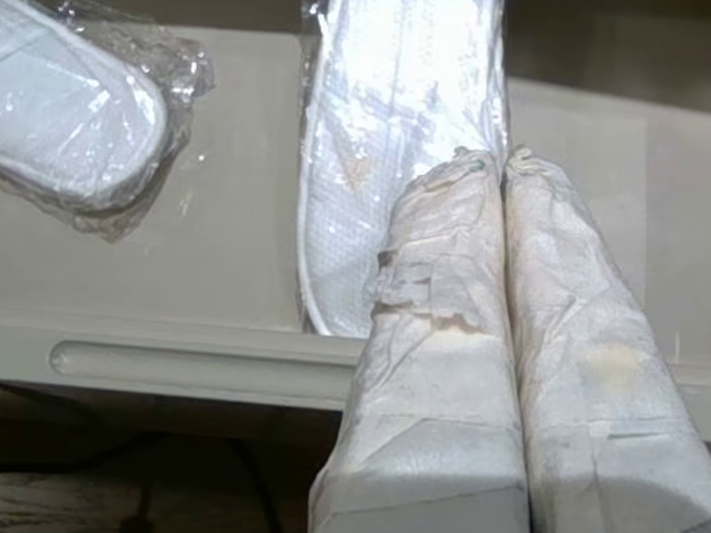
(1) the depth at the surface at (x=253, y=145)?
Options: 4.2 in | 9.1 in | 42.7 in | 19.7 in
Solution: 19.7 in
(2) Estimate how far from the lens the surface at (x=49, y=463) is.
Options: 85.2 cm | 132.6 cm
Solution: 85.2 cm
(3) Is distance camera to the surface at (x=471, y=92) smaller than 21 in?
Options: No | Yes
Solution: Yes
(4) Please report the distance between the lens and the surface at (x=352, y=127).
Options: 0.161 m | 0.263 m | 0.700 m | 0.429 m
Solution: 0.429 m
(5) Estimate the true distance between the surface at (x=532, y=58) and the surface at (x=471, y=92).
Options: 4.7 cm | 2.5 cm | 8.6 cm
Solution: 8.6 cm
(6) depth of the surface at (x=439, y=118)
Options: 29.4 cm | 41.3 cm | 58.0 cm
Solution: 41.3 cm
